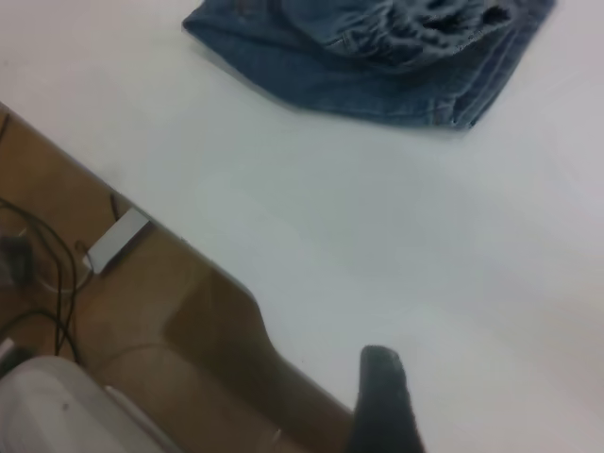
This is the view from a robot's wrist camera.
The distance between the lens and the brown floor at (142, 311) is 1.289 m.
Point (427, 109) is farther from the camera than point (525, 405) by 0.094 m.
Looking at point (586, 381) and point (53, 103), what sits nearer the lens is point (586, 381).
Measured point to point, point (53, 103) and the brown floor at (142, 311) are 0.834 m apart.
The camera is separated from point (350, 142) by 0.477 m.
